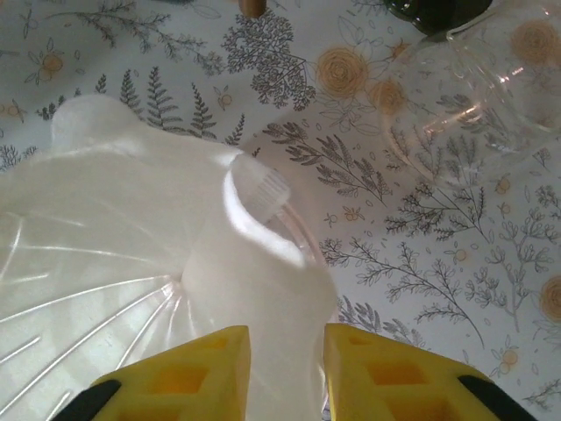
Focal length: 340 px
In camera coordinates, point (x=121, y=98) has a depth of 24.7 centimeters.
In camera coordinates, point (x=266, y=253) has a depth of 24.9 centimeters.
In camera coordinates, point (x=322, y=187) has a depth of 26.2 centimeters.
In camera coordinates, point (x=149, y=24) has a depth of 25.0 centimeters.
In camera coordinates, point (x=357, y=299) has a depth of 26.3 centimeters.
In camera coordinates, point (x=439, y=174) has a depth of 27.3 centimeters.
From the lens, point (x=162, y=279) is about 23.7 centimeters away.
The actual distance between point (x=149, y=24) and point (x=322, y=187) is close to 17.6 centimeters.
